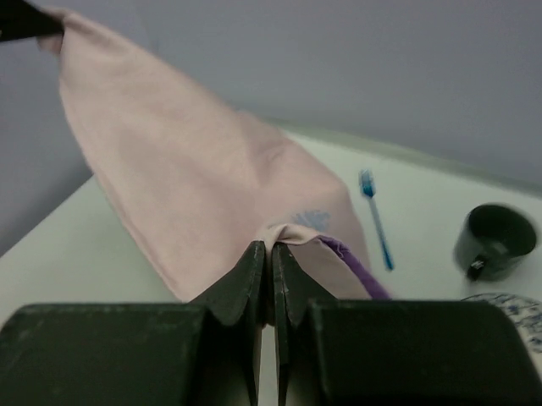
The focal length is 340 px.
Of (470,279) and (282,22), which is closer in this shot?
(470,279)

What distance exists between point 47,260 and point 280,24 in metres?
0.650

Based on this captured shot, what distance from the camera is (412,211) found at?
601 millimetres

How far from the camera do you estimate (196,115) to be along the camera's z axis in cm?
29.4

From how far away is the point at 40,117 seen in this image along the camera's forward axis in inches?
27.36

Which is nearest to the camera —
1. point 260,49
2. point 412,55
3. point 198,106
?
point 198,106

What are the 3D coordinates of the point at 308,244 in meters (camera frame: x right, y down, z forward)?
(0.018, 0.019, 0.148)

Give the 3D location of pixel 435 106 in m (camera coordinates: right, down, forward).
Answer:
(0.305, -0.173, 0.602)

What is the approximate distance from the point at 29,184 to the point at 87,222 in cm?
16.3

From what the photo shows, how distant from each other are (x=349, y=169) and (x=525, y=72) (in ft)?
1.046

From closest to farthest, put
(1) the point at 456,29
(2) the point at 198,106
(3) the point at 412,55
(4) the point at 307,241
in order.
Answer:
1. (4) the point at 307,241
2. (2) the point at 198,106
3. (1) the point at 456,29
4. (3) the point at 412,55

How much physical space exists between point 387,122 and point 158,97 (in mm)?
510

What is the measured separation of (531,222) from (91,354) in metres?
0.571

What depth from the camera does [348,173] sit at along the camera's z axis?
682 mm

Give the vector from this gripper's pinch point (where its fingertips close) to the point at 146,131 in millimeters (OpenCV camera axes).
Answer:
(-112, -85, 156)

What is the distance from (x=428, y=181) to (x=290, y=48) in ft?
1.244

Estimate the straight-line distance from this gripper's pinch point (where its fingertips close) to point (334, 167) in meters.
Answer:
0.577

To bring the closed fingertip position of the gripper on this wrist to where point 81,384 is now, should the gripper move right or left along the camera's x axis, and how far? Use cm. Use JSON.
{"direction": "left", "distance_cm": 1.7}

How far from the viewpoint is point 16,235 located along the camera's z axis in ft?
2.397

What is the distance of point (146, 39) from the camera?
33.45 inches

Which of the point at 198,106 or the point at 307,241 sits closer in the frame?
the point at 307,241

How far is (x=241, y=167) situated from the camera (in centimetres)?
27.1

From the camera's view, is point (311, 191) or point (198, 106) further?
point (198, 106)

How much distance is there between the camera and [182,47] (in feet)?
2.696

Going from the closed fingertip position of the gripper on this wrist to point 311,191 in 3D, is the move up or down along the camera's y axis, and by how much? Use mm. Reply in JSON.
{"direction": "up", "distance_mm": 29}

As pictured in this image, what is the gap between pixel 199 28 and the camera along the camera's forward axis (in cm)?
74.7

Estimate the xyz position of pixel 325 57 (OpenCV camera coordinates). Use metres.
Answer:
(0.111, -0.279, 0.641)
